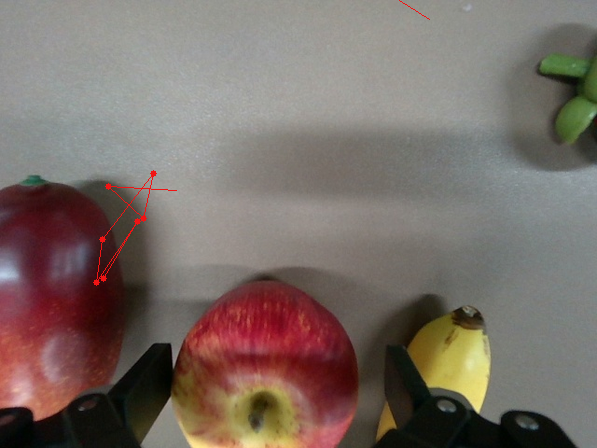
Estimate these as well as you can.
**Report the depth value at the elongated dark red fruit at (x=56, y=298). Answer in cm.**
approx. 13.4 cm

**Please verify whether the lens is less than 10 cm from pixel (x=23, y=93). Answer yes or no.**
no

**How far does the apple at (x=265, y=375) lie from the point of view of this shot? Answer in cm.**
approx. 12.5 cm

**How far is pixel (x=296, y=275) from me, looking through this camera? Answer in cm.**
approx. 18.5 cm

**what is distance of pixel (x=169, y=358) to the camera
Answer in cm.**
approx. 14.8 cm

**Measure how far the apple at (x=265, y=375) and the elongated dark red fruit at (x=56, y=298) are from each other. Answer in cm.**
approx. 8.3 cm

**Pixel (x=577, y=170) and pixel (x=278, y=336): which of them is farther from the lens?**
pixel (x=577, y=170)

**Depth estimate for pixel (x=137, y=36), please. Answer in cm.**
approx. 16.1 cm

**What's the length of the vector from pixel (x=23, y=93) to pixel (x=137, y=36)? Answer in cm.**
approx. 6.0 cm

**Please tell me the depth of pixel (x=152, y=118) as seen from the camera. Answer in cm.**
approx. 16.8 cm

